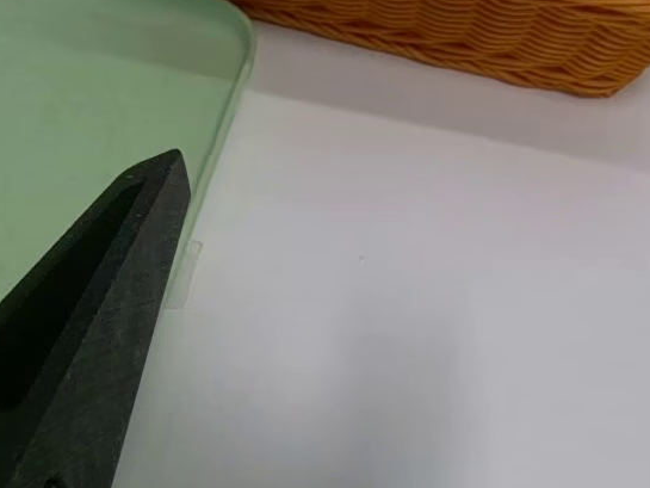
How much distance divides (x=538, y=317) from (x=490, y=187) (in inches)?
2.57

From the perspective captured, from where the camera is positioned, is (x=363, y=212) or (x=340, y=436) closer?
(x=340, y=436)

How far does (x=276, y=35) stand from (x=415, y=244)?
0.133 metres

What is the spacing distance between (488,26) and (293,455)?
199 mm

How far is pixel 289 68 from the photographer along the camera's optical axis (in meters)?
0.368

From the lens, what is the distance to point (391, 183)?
1.099 ft

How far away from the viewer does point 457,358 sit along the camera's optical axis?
29.2 cm

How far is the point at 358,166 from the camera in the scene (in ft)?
1.111

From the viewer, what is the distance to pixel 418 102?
0.363 metres

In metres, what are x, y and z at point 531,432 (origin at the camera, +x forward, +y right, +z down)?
(0.278, 0.075, 0.068)

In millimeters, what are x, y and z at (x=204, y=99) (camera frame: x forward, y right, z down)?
(351, -53, -65)

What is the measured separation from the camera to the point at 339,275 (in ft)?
1.012

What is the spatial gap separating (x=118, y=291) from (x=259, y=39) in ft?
0.997

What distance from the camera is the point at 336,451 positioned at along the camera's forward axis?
0.270m

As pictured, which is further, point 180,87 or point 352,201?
point 180,87

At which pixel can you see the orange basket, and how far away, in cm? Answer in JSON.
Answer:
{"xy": [419, 0], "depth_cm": 33.2}

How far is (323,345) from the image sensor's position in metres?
0.292
